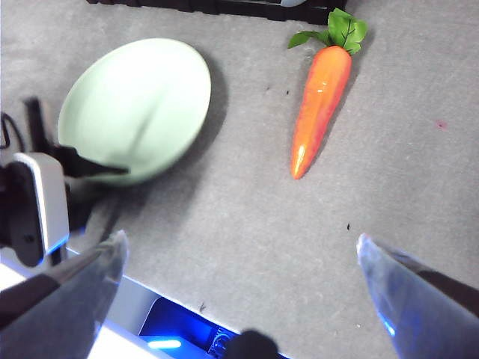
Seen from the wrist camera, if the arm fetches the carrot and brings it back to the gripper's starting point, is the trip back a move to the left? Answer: Yes
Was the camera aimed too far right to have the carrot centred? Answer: No
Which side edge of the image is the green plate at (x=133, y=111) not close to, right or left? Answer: Right
